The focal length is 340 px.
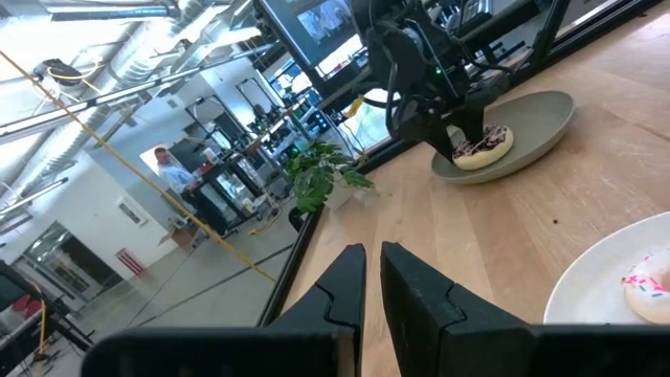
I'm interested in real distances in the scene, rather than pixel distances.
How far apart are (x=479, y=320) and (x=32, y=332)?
8.285ft

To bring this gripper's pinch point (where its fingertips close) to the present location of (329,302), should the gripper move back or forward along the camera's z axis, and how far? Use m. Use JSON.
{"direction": "back", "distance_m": 0.043}

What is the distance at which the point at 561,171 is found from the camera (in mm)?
348

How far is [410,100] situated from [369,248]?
204mm

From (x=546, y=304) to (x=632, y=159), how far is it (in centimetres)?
16.6

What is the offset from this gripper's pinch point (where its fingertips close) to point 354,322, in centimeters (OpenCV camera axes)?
(-0.7, 0.4, -5.0)

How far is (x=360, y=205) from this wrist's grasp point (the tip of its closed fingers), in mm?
495

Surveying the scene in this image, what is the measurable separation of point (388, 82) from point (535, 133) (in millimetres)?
201

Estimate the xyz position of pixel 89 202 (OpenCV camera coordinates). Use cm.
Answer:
(-305.5, 13.2, 413.2)

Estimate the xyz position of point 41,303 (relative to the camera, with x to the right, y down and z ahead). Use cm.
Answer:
(-164.0, 61.6, 185.6)

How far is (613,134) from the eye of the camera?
0.34 meters

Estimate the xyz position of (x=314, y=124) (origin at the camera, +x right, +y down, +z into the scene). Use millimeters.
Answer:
(-264, -777, 3893)

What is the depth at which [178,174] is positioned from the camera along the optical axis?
3.94m

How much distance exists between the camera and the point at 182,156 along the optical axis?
3943 millimetres

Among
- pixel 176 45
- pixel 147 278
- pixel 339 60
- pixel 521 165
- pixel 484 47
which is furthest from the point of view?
pixel 147 278

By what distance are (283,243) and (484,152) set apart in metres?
2.57

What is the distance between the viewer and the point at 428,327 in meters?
0.06

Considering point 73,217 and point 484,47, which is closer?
point 484,47

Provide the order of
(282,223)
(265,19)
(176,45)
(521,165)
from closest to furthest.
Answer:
1. (521,165)
2. (265,19)
3. (282,223)
4. (176,45)

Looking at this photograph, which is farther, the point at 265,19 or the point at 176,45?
the point at 176,45

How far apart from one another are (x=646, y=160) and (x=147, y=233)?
16.246 ft

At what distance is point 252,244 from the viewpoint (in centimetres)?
334.0

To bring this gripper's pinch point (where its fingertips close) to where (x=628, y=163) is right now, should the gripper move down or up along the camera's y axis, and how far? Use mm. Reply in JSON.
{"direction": "up", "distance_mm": 44}

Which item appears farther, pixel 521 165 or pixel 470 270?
pixel 521 165

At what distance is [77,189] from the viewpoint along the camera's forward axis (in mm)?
4091

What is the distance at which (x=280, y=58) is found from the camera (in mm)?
4199

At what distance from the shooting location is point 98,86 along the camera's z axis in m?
3.66
